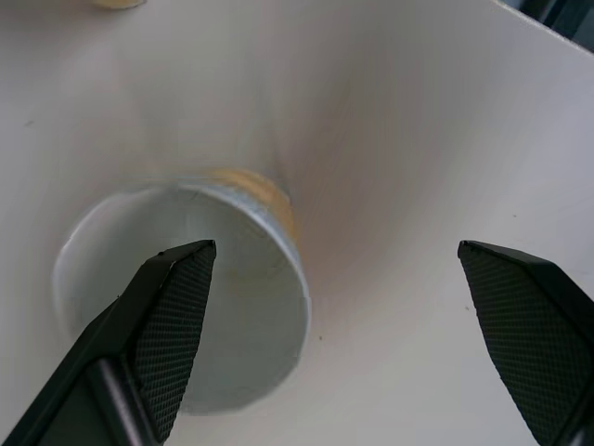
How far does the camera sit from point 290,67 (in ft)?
0.52

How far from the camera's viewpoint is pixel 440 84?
161 millimetres

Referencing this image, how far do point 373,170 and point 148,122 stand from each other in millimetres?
107

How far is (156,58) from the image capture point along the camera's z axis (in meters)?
0.16

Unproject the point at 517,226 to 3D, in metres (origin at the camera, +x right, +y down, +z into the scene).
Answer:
(0.108, 0.001, 0.179)

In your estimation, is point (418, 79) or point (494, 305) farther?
point (418, 79)

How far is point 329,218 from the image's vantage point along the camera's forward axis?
179 mm

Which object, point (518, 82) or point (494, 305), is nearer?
point (494, 305)

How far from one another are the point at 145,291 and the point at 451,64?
6.14 inches

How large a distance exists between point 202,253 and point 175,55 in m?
0.11

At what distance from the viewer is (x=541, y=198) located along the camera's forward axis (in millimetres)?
175

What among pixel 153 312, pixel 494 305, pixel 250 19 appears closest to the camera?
pixel 153 312

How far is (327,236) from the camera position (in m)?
0.18

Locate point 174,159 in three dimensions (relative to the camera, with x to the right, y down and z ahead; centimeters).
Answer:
(-5.7, -3.1, 17.2)

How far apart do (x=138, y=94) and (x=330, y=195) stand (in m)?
0.10

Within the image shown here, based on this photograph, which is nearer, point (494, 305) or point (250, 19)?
point (494, 305)

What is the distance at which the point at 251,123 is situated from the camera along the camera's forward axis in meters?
0.17

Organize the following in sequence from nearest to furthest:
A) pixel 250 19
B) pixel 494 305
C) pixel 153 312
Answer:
pixel 153 312 < pixel 494 305 < pixel 250 19

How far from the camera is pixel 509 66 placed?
0.521 ft

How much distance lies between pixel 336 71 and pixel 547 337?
0.13m

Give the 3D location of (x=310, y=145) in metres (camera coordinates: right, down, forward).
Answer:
(0.006, -0.037, 0.169)

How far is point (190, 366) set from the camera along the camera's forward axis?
0.08 m

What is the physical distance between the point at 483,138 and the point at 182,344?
157 millimetres
